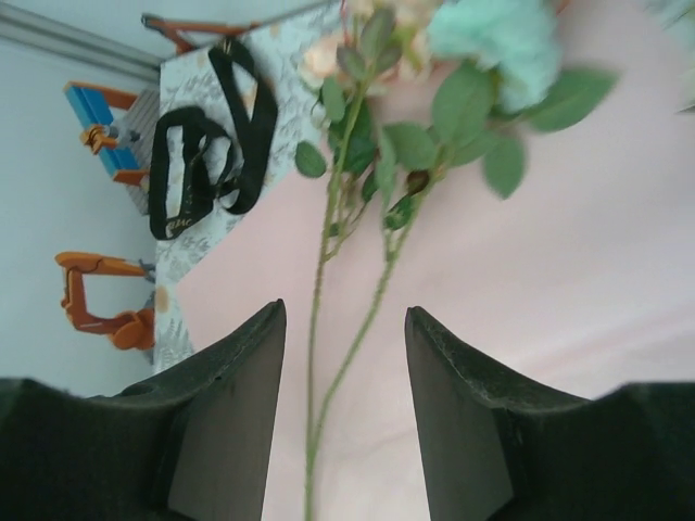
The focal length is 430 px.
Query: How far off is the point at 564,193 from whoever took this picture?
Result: 272mm
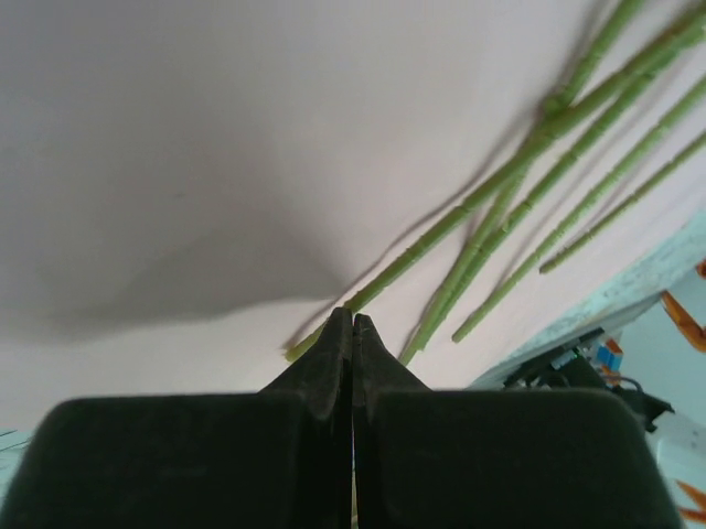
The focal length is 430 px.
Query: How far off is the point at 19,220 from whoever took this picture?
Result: 78mm
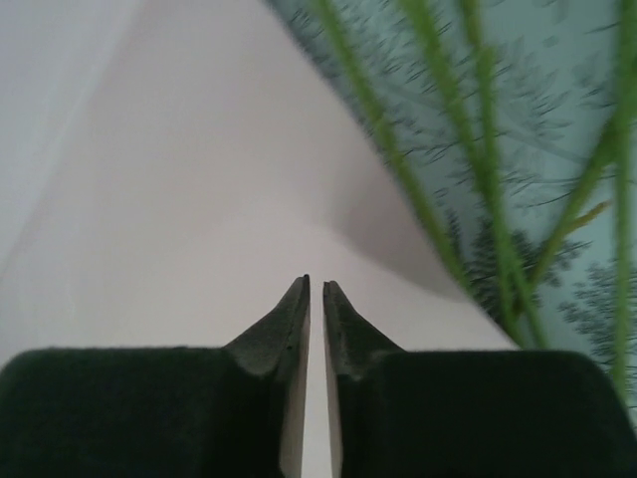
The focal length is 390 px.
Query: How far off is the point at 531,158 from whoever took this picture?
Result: 142mm
